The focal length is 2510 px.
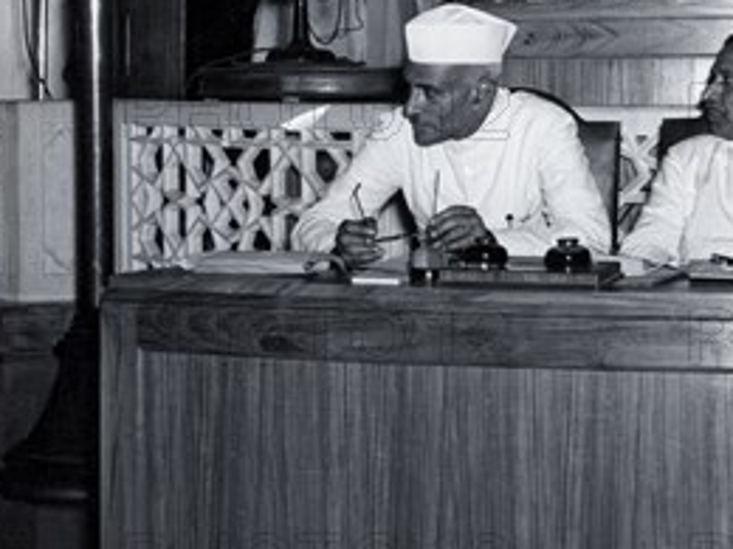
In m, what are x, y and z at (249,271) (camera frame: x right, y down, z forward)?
(-0.24, -0.01, 5.23)

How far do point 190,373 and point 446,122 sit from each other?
1591mm

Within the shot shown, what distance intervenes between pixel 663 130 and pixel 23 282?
2.46m

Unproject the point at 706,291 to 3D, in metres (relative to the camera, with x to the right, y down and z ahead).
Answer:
(0.63, 0.03, 4.66)

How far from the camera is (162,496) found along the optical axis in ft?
16.3

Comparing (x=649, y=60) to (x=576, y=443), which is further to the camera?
(x=649, y=60)

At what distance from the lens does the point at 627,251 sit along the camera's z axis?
6.36 m

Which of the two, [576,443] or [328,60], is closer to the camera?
[576,443]

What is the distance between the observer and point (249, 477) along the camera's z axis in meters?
4.88

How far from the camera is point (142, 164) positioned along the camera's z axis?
8.00m

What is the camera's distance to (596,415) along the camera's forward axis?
15.3 ft

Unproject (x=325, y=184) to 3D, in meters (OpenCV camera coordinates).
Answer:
(-0.13, -0.28, 7.86)

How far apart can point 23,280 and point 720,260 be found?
3751mm

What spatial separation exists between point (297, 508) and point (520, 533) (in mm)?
445

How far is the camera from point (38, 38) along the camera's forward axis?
31.9 ft

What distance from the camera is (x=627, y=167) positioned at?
732cm

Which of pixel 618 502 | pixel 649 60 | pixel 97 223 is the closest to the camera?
pixel 618 502

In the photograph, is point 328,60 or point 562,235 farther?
point 328,60

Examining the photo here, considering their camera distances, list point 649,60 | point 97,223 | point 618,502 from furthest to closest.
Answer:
point 649,60 > point 97,223 > point 618,502

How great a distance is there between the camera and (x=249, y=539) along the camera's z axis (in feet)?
16.0

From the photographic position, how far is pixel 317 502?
4828 millimetres

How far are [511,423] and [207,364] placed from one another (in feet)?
2.08

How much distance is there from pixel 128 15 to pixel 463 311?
7279 mm
